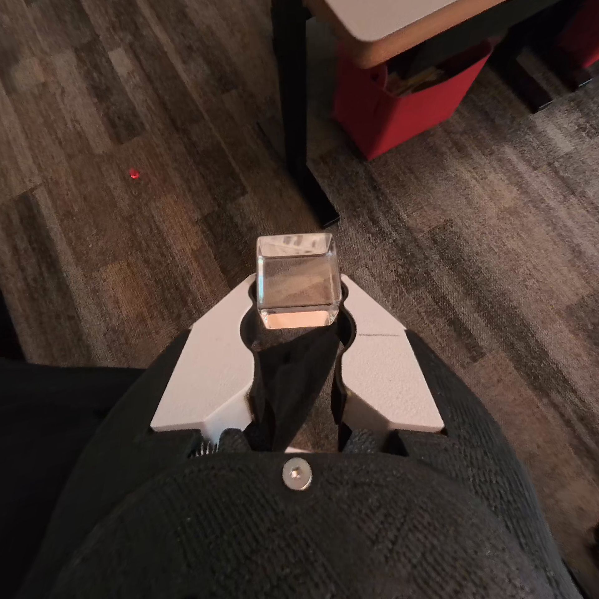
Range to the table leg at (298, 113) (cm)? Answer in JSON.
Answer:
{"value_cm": 76.9}
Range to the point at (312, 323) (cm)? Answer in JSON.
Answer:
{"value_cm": 12.8}
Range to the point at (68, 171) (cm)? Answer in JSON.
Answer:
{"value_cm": 109.0}
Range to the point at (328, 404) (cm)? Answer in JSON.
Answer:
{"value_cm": 88.2}
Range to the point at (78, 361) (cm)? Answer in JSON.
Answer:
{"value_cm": 93.9}
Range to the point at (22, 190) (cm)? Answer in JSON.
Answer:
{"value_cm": 107.9}
